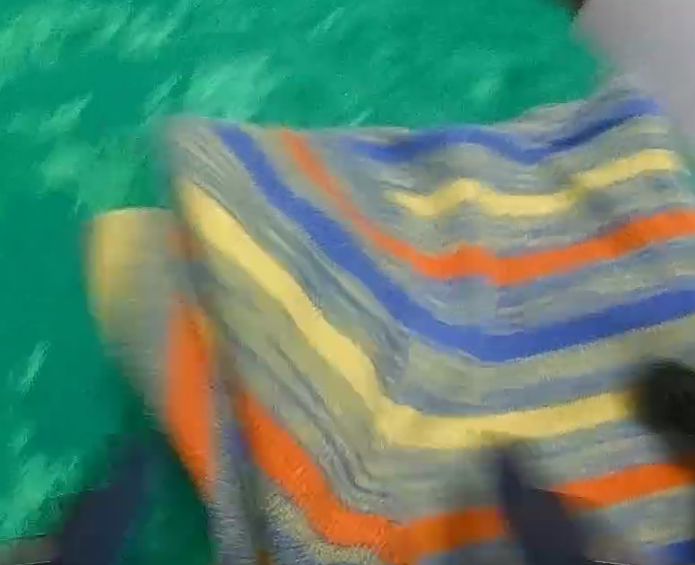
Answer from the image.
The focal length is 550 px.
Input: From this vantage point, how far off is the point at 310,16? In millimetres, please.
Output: Depth: 491 mm.
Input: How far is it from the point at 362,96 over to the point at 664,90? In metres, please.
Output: Close to 1.515 m.
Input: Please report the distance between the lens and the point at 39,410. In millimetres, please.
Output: It's about 195 mm away.
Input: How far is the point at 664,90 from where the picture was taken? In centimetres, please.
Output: Roughly 146.5 cm from the viewpoint.
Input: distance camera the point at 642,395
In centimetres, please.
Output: About 13.6 cm from the camera.
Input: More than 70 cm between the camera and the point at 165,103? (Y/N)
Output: N
